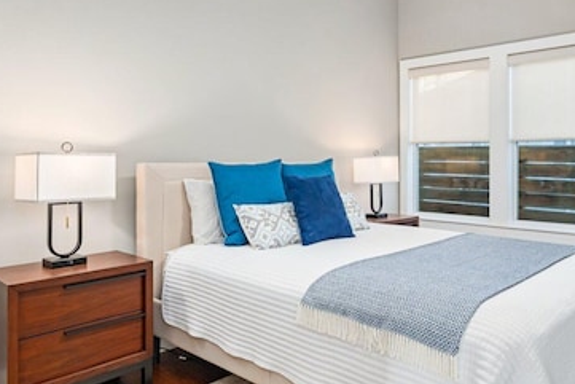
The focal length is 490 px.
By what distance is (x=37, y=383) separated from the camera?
236 centimetres

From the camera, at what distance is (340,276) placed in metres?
2.05

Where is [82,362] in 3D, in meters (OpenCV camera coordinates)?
(-0.92, 0.78, 2.48)

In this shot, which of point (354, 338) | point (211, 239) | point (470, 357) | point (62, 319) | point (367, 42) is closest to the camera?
point (470, 357)

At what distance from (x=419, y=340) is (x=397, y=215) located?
3.23 m

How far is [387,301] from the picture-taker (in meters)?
1.78

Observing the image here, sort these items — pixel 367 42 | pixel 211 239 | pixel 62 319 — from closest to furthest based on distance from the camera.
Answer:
pixel 62 319
pixel 211 239
pixel 367 42

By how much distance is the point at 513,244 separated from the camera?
253 cm

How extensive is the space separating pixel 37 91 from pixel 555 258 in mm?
2740

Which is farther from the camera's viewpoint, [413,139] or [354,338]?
[413,139]

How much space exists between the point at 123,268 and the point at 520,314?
1862 mm

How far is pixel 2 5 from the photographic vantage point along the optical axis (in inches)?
103

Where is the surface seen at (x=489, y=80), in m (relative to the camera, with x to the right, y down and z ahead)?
(1.82, -1.00, 4.13)

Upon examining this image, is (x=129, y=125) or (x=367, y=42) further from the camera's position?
(x=367, y=42)

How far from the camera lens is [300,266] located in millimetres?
2334

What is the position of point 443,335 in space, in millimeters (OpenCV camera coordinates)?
(510, 464, 1558)

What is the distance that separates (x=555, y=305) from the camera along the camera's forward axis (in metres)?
1.64

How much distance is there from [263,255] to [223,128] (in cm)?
127

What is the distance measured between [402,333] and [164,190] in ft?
5.99

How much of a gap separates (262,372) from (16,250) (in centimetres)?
142

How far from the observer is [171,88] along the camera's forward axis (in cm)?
328

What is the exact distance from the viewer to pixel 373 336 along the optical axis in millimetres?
1762

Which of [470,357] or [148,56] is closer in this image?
[470,357]
